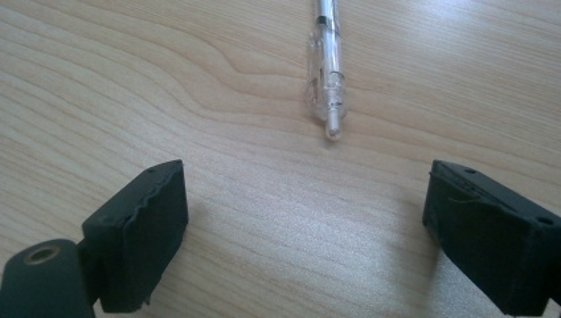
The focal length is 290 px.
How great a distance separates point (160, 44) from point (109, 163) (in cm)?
6.7

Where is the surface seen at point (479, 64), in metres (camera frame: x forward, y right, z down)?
(0.136, 0.095, -0.045)

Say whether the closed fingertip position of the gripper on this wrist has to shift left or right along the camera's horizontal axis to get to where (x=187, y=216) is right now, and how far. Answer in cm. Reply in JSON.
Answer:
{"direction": "left", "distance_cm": 4.1}

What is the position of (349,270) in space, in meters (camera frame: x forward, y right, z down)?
(0.094, 0.023, 0.037)

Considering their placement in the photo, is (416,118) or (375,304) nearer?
(375,304)

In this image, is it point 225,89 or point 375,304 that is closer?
point 375,304

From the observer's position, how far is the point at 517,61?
13.6cm

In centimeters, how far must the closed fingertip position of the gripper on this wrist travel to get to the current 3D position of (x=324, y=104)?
3.3

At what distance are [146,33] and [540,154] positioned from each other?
0.614 ft

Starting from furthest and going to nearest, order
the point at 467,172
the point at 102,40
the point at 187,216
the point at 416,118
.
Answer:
the point at 102,40 → the point at 416,118 → the point at 187,216 → the point at 467,172

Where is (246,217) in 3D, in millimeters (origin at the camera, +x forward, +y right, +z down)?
(102, -12, 21)

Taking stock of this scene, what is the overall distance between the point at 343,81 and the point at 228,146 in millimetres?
58

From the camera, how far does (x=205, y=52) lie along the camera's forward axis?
14.0 centimetres

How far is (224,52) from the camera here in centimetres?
14.0

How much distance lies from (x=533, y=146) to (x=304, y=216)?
9.9 centimetres

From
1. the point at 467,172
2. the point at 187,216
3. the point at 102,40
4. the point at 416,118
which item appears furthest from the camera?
the point at 102,40

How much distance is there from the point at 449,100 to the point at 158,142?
12.6 centimetres

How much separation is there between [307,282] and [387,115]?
7.5cm

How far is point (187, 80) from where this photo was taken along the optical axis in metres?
0.13

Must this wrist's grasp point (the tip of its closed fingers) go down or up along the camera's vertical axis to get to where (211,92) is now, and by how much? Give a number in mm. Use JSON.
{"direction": "up", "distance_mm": 36}

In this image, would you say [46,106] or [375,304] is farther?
[46,106]

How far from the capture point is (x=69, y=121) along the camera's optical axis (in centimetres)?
12.2

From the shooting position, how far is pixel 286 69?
0.14m

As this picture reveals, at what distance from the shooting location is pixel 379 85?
0.13 meters

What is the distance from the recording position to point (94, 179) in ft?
0.36

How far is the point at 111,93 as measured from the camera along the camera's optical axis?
129mm

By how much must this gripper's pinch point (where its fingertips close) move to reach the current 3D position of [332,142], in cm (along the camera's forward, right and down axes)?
(0.4, 1.3, -1.3)
